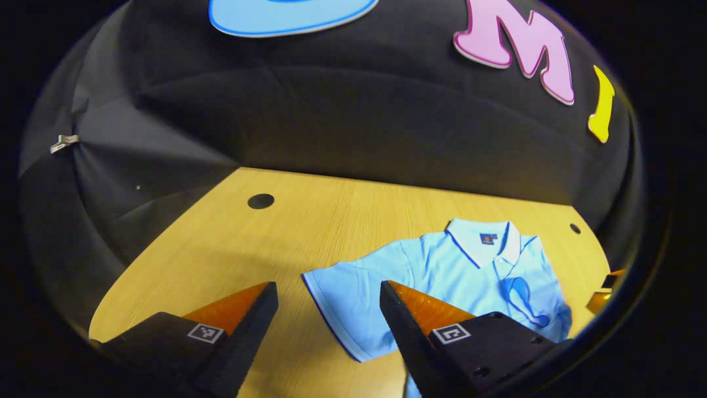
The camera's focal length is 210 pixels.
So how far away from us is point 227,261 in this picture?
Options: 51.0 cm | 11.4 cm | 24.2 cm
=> 24.2 cm
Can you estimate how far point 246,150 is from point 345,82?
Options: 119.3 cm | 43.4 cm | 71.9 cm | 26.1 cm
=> 26.1 cm
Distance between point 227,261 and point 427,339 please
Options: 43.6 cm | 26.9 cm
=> 26.9 cm
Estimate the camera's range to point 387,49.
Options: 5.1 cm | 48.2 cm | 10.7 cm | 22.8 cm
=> 22.8 cm
